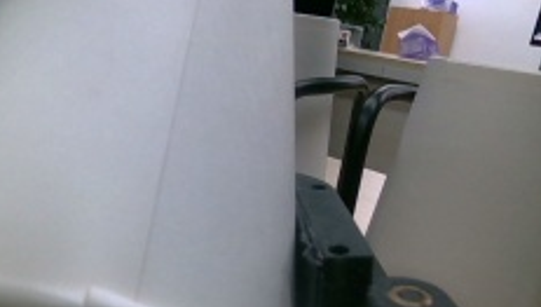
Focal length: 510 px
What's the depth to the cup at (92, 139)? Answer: Roughly 6.7 cm.
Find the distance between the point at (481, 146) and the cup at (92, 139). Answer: Roughly 12.0 cm.
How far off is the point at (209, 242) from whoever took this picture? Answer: Roughly 7.0 cm.
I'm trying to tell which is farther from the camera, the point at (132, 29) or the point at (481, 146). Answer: The point at (481, 146).
